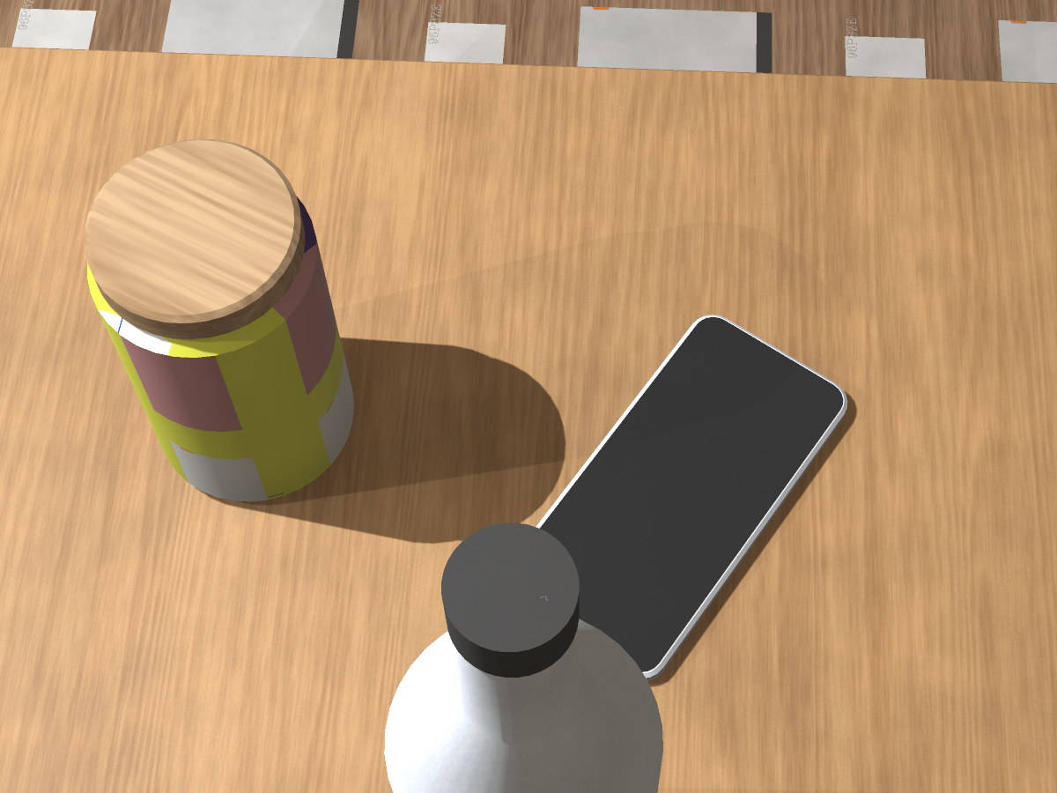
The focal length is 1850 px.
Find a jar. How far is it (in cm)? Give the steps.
Position in the image: (222, 316)
Edge pixels: (124, 365), (324, 273)
Apparent span = √((324 - 124)² + (365 - 273)²) = 220 px
Physical span ≈ 7.8 cm
Depth = focal length · physical span / apparent span = 1850 · 7.8 / 220 = 65.6 cm
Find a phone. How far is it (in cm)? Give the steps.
Position in the image: (689, 484)
Edge pixels: (606, 435), (754, 541)
Apparent span = √((754 - 606)² + (541 - 435)²) = 182 px
Physical span ≈ 7.3 cm
Depth = focal length · physical span / apparent span = 1850 · 7.3 / 182 = 74.2 cm
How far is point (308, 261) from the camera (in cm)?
64.1
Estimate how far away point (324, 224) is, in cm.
80.0
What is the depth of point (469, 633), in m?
0.396
